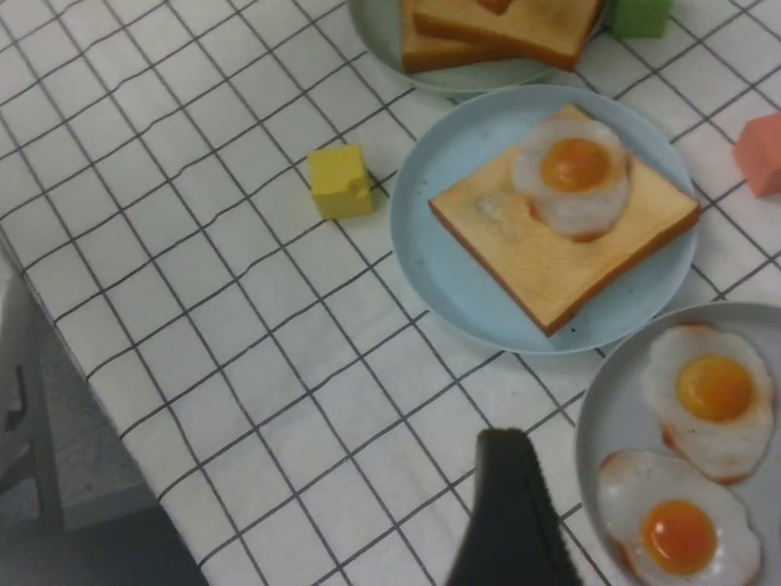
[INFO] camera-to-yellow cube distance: 47.4 cm
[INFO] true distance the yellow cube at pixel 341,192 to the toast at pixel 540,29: 17.1 cm
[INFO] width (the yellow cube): 3.7 cm
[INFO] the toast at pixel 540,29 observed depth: 48.8 cm
